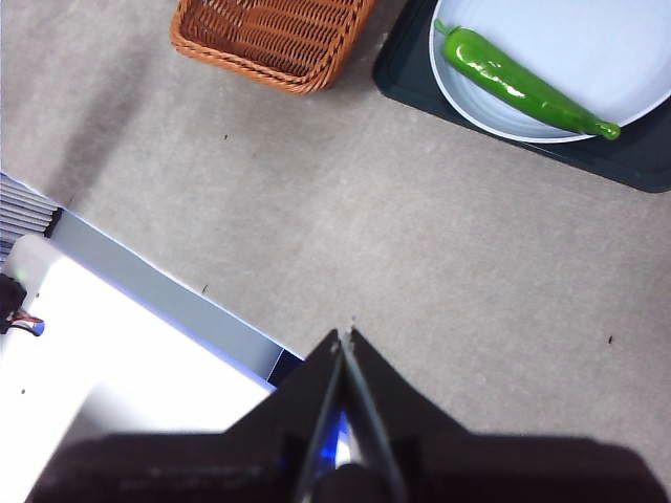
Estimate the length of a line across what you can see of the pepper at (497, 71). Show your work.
Actual size ~ 14.2 cm
Endpoints: (443, 36), (592, 135)
Apparent size = sqrt((592 - 443)**2 + (135 - 36)**2) = 179 px
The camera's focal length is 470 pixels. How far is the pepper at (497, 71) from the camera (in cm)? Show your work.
Distance = focal length * actual size / apparent size = 470 * 14.2 / 179 = 37.3 cm
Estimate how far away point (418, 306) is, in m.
0.385
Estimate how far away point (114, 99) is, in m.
0.560
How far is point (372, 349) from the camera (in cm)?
11.6
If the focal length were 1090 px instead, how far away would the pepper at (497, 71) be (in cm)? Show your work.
Distance = focal length * actual size / apparent size = 1090 * 14.2 / 179 = 86.5 cm
